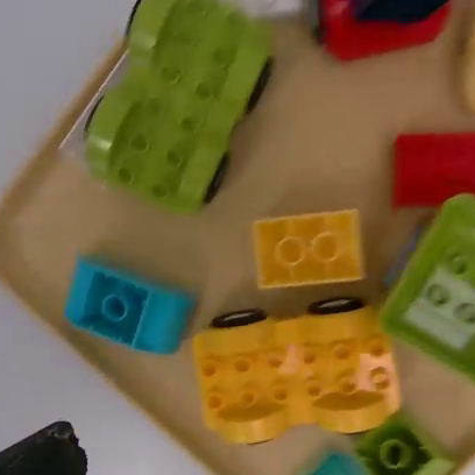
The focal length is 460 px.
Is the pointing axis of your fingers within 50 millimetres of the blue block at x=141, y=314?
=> nope
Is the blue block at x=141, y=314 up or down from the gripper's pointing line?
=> down
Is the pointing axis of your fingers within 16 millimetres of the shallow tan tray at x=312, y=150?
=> nope
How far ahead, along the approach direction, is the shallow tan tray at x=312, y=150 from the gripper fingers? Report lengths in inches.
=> about 6.5 inches
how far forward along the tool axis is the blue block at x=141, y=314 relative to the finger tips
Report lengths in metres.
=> about 0.124 metres
